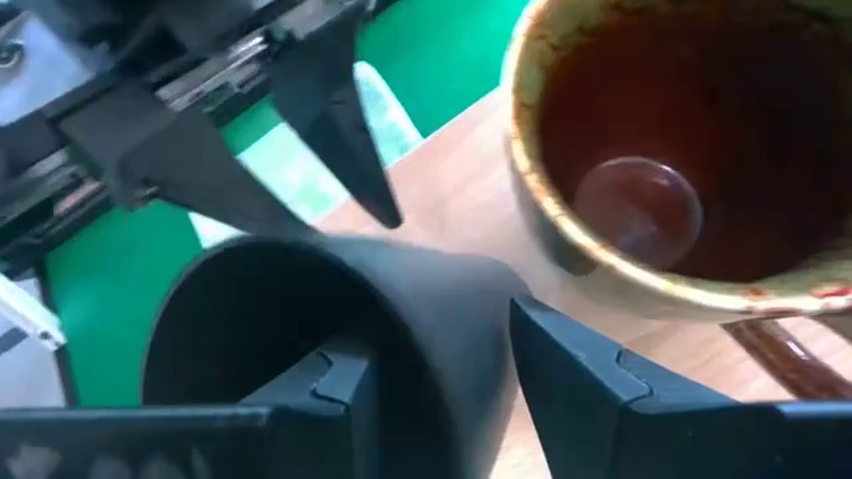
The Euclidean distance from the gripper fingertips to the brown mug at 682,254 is 11.8 cm.
